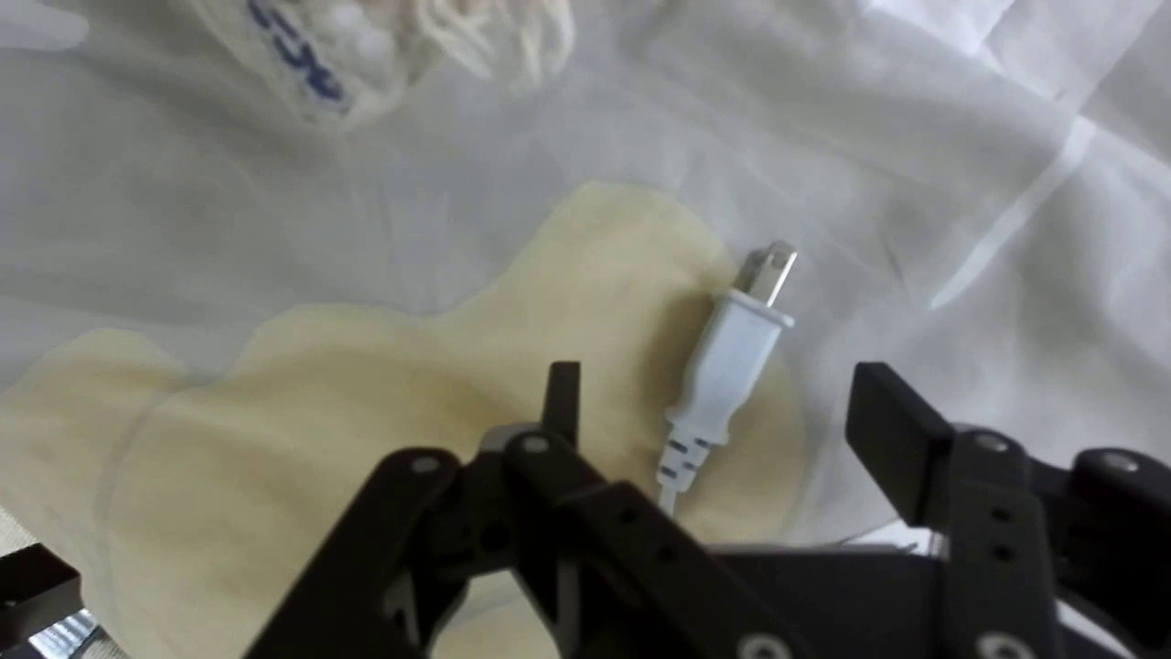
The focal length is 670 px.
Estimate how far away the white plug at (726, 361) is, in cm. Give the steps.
Real size: about 7.0 cm
Opposite edges: (658, 481), (792, 247)
Size in pixels = sqrt((792 - 658)^2 + (481 - 247)^2) = 270 px
Depth = focal length * real size / size in pixels = 670 * 7.0 / 270 = 17.4 cm
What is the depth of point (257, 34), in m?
0.094
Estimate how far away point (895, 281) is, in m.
0.176
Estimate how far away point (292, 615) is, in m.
0.082
